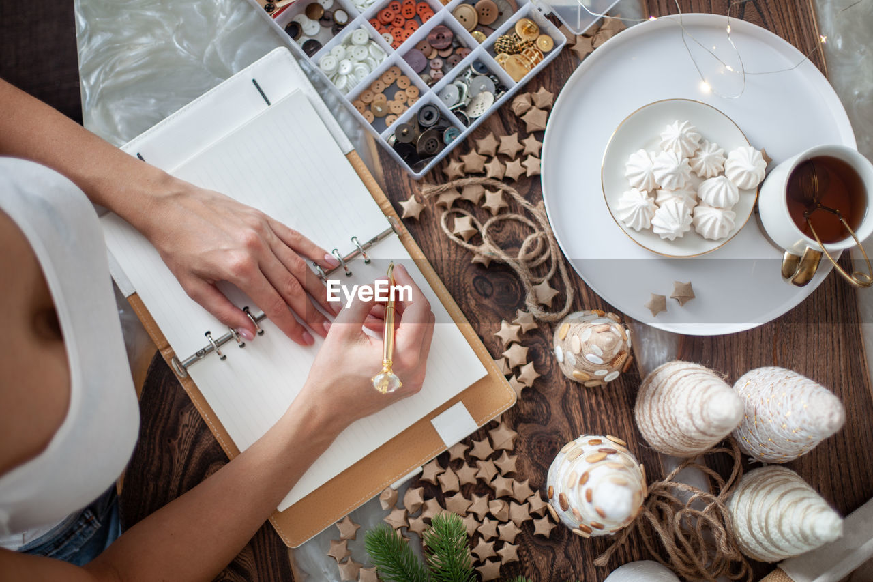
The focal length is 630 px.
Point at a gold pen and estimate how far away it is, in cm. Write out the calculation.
Pixel: (387, 375)
Endpoints: (385, 392), (392, 261)
Size in the image = sqrt((392 - 385)**2 + (392 - 261)**2) = 131 px
Actual size ~ 10.2 cm
Depth = focal length * actual size / size in the image = 630 * 10.2 / 131 = 49.1 cm
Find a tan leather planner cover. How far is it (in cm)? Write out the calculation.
Pixel: (390, 452)
Endpoints: (271, 518), (467, 323)
Size in the image = sqrt((467 - 271)**2 + (518 - 323)**2) = 276 px
Actual size ~ 24.3 cm
Depth = focal length * actual size / size in the image = 630 * 24.3 / 276 = 55.5 cm
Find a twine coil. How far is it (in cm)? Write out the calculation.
Pixel: (524, 254)
Endpoints: (446, 183), (572, 301)
Size in the image = sqrt((572 - 446)**2 + (301 - 183)**2) = 173 px
Actual size ~ 15.6 cm
Depth = focal length * actual size / size in the image = 630 * 15.6 / 173 = 56.8 cm
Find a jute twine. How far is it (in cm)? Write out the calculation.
Pixel: (691, 525)
Endpoints: (663, 563), (739, 453)
Size in the image = sqrt((739 - 663)**2 + (563 - 453)**2) = 134 px
Actual size ~ 11.4 cm
Depth = focal length * actual size / size in the image = 630 * 11.4 / 134 = 53.6 cm
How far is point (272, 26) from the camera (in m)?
0.584
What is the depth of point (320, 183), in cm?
56.1
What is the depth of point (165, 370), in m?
0.560
